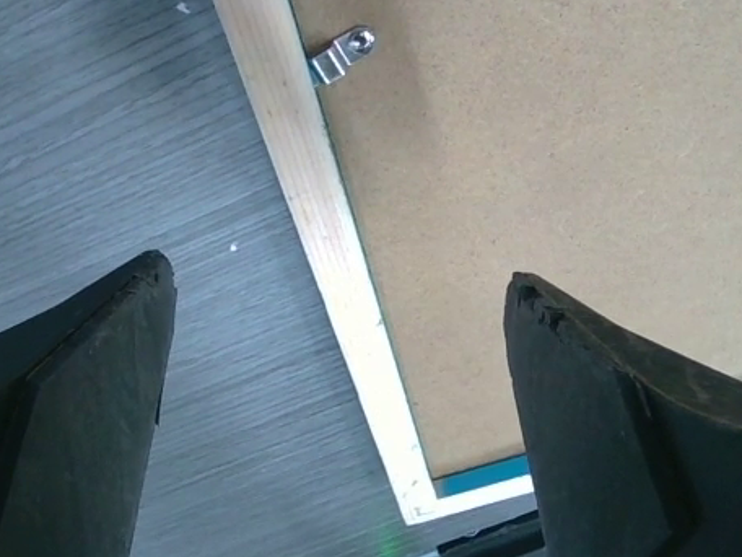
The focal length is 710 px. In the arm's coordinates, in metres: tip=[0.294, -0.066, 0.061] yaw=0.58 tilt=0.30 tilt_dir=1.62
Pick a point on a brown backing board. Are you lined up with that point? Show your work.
Brown backing board: at (687, 109)
Going straight down, the gripper lands at: (317, 178)
Offset right in the picture ~ 0.108 m
Offset up in the picture ~ 0.007 m
Picture right, in the arm's axes = (cos(yaw), sin(yaw)) = (cos(0.58), sin(0.58)) = (0.836, 0.548)
Picture up, in the arm's axes = (-sin(yaw), cos(yaw)) = (-0.548, 0.836)
Move = offset right * picture right + offset up * picture up = 0.108 * (0.836, 0.548) + 0.007 * (-0.548, 0.836) = (0.086, 0.065) m
Goal = tip + move = (0.294, -0.066) + (0.086, 0.065) = (0.380, -0.001) m
Length of the move = sqrt(0.086**2 + 0.065**2) = 0.108 m
Lined up (within 0.02 m)? 0.108 >= 0.02, so no
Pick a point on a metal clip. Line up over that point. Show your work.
Metal clip: at (352, 46)
Going straight down, the gripper lands at: (317, 178)
Offset right in the picture ~ 0.011 m
Offset up in the picture ~ 0.033 m
Picture right, in the arm's axes = (cos(yaw), sin(yaw)) = (cos(0.58), sin(0.58)) = (0.836, 0.548)
Picture up, in the arm's axes = (-sin(yaw), cos(yaw)) = (-0.548, 0.836)
Move = offset right * picture right + offset up * picture up = 0.011 * (0.836, 0.548) + 0.033 * (-0.548, 0.836) = (-0.009, 0.034) m
Goal = tip + move = (0.294, -0.066) + (-0.009, 0.034) = (0.285, -0.032) m
Length of the move = sqrt((-0.009)**2 + 0.034**2) = 0.035 m
Already lined up (within 0.02 m)? 0.035 >= 0.02, so no
